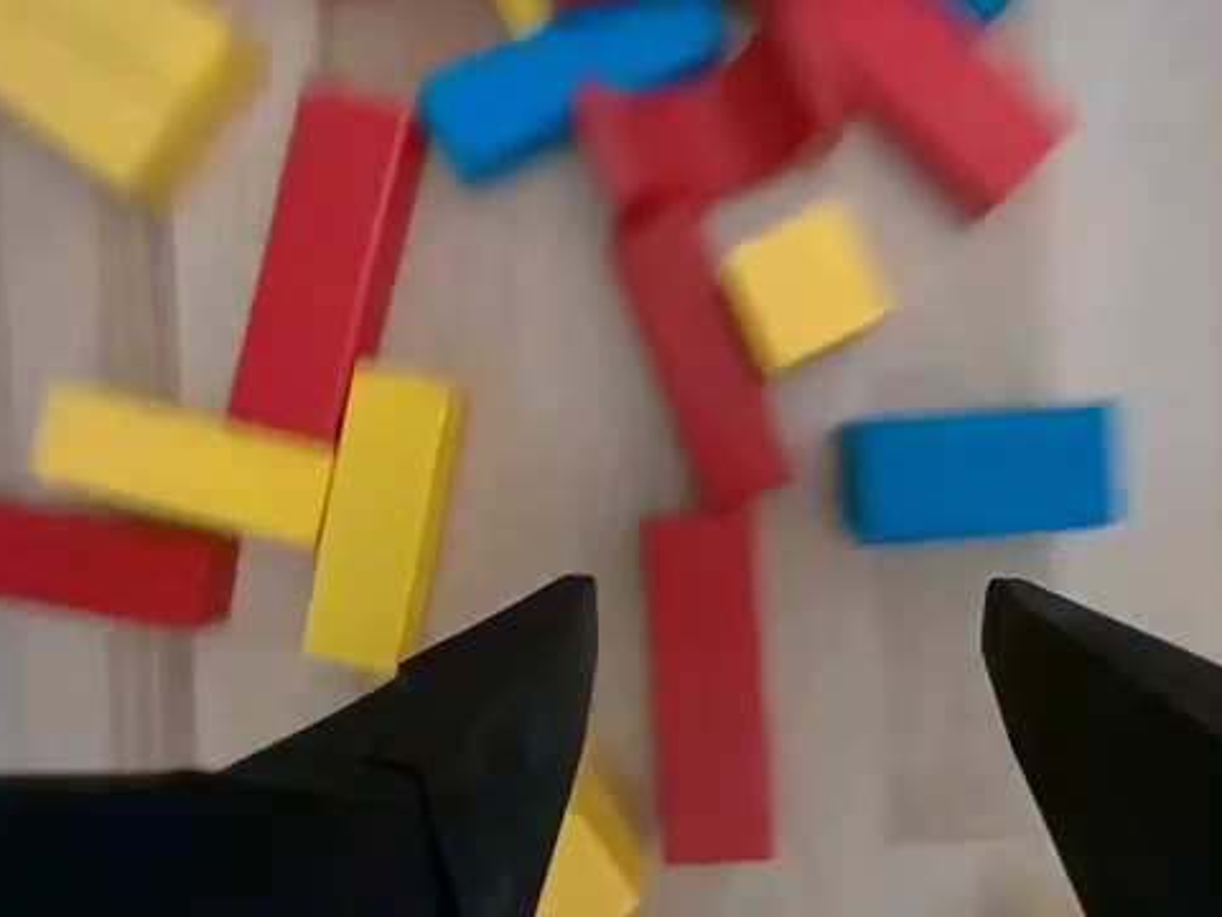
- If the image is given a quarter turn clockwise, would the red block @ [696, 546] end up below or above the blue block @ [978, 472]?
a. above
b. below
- a
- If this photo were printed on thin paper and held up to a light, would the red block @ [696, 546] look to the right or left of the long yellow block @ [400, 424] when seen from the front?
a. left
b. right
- b
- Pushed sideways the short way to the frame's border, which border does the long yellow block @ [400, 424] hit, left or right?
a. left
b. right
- a
